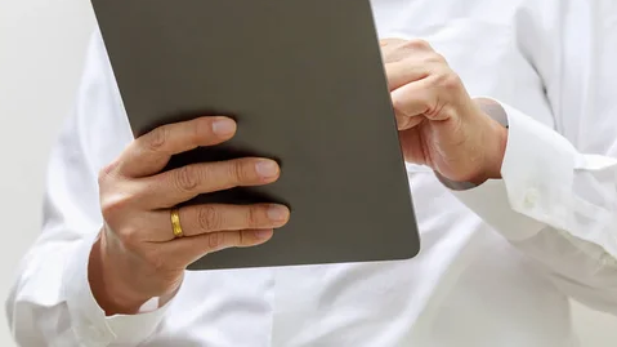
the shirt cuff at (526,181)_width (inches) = 3.2
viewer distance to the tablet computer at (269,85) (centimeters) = 89.8
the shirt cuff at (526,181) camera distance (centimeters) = 96.6
